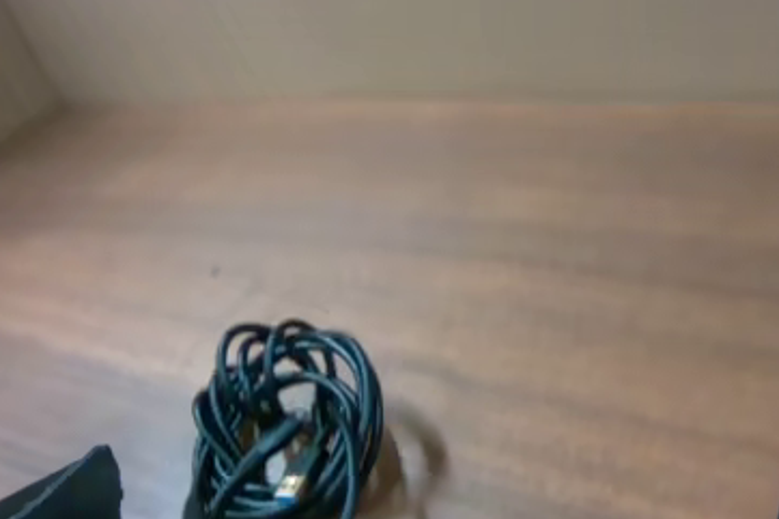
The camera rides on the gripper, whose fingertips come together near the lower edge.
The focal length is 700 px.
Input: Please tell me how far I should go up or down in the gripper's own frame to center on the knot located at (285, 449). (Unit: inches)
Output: down 7.0 in
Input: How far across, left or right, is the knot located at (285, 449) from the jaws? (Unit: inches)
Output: left 3.7 in
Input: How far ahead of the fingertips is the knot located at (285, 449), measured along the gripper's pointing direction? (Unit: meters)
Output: 0.214 m
